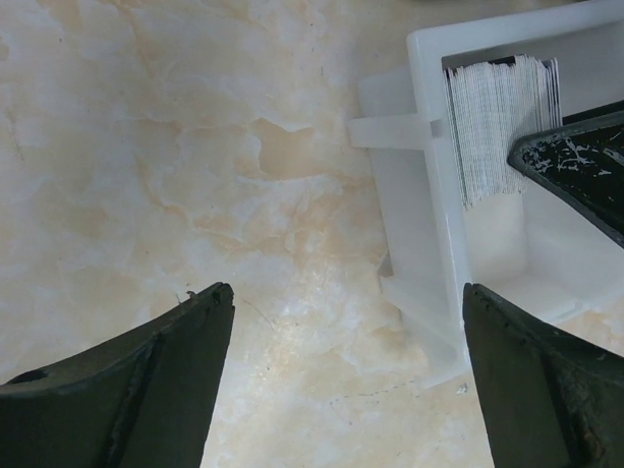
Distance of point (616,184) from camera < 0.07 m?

No.

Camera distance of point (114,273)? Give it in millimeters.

212

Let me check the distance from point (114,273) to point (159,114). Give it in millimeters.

76

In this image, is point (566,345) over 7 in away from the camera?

No.

